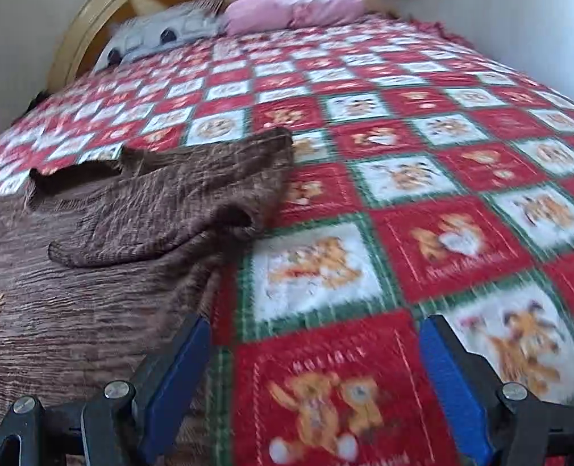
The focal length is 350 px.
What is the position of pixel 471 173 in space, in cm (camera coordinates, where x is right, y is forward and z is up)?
(16.7, 28.2, 5.4)

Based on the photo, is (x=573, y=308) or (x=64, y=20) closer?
(x=573, y=308)

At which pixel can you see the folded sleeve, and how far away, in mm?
(174, 206), 280 mm

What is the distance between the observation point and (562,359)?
0.126m

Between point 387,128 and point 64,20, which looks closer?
point 387,128

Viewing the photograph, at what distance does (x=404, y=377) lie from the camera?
143 mm

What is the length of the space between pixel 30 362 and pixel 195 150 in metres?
0.271

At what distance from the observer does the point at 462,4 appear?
1.478 metres

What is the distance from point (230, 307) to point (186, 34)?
54.61 inches

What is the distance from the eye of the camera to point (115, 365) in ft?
0.553

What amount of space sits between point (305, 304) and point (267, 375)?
0.047 metres

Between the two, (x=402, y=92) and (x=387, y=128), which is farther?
(x=402, y=92)

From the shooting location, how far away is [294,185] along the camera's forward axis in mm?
303

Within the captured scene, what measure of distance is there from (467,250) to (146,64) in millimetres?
1195

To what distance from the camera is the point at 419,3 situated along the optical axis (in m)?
1.461

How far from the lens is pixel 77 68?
1.496m

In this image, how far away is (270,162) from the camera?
326mm

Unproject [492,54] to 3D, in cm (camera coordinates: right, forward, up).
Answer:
(117.3, 157.1, 103.8)
